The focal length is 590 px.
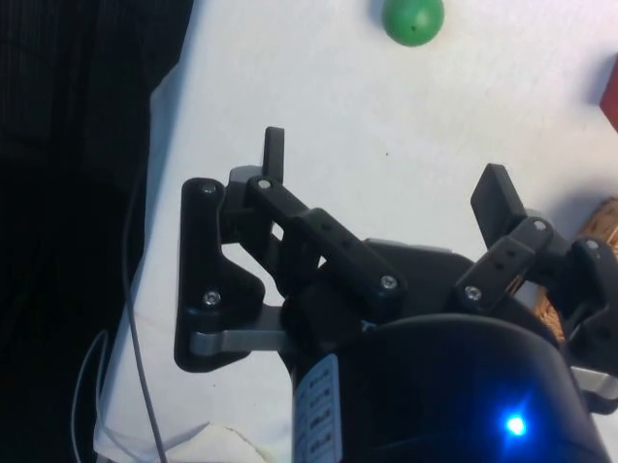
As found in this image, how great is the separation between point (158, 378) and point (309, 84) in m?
0.445

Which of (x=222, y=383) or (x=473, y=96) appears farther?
(x=222, y=383)

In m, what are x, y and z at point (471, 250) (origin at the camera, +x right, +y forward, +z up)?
(0.166, 0.604, -0.020)

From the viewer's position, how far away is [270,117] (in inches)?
19.83

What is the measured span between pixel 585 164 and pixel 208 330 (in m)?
0.484

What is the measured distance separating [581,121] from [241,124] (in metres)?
0.289

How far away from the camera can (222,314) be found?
0.143m

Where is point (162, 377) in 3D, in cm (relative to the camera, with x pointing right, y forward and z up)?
(-18.5, 74.7, -18.4)

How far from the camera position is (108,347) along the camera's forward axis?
0.940m

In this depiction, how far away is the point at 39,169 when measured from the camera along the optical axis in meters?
1.456

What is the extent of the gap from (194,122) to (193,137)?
0.015 m

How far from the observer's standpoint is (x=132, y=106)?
1.329 metres

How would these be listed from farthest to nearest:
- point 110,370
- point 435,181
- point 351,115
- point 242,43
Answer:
point 110,370 → point 435,181 → point 351,115 → point 242,43

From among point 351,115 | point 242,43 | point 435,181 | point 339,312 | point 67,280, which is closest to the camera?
point 339,312

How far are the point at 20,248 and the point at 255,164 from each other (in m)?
1.033

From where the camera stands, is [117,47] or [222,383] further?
[117,47]

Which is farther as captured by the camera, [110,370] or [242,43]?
[110,370]

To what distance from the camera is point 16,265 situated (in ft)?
4.348

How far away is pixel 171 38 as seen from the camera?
4.023ft

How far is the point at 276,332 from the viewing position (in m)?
0.147

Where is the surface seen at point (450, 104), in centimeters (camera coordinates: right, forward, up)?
(11.8, 49.6, 10.6)

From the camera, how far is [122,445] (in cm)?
84.0

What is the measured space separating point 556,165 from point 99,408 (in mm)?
654
